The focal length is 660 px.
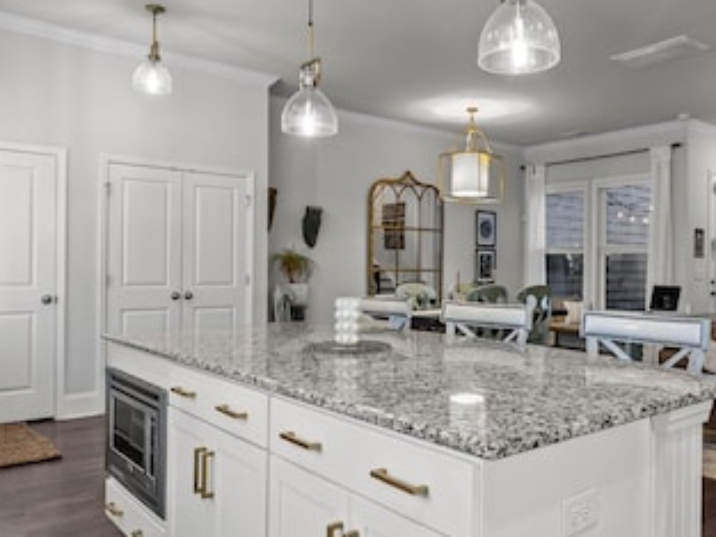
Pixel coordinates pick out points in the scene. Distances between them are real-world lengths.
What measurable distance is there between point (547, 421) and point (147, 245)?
4698 millimetres

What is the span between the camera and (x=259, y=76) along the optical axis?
592 cm

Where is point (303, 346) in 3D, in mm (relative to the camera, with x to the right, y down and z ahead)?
(-195, 299, 2530)

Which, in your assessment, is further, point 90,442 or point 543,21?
point 90,442

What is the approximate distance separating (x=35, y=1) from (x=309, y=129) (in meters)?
2.53

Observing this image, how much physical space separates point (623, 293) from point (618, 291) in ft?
0.22

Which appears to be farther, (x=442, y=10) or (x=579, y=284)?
(x=579, y=284)

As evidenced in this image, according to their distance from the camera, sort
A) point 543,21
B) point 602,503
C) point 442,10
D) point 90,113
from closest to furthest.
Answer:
1. point 602,503
2. point 543,21
3. point 442,10
4. point 90,113

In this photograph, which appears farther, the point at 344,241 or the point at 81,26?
the point at 344,241

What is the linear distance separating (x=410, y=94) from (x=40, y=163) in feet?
10.8

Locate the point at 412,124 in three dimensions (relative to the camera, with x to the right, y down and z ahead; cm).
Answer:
(68, -168, 777)

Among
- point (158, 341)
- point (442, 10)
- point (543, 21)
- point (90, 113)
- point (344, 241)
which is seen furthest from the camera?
point (344, 241)

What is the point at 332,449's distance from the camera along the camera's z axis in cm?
152

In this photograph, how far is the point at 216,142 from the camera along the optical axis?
5762mm

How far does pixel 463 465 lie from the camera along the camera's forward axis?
116cm

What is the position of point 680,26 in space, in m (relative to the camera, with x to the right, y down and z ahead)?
(2.29, -1.71, 4.51)

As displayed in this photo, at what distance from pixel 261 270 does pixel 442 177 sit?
234 centimetres

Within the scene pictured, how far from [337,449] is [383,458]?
0.18m

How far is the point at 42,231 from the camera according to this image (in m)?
5.06

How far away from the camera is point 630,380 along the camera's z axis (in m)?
1.71

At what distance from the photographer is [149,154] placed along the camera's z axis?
546 centimetres

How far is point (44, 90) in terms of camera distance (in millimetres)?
5051

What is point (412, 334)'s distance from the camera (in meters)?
3.04
